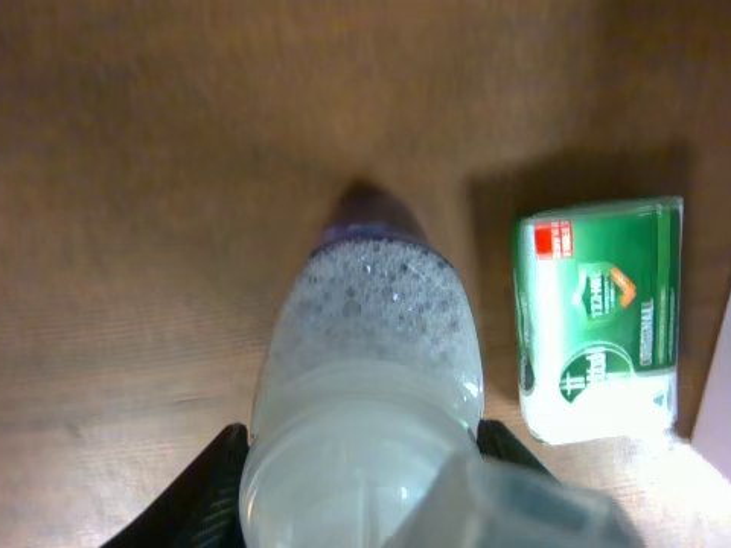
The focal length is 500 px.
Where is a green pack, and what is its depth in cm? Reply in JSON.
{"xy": [597, 251], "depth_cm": 16.9}
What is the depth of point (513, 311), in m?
0.203
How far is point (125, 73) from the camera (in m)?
0.178
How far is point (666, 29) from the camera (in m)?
0.177
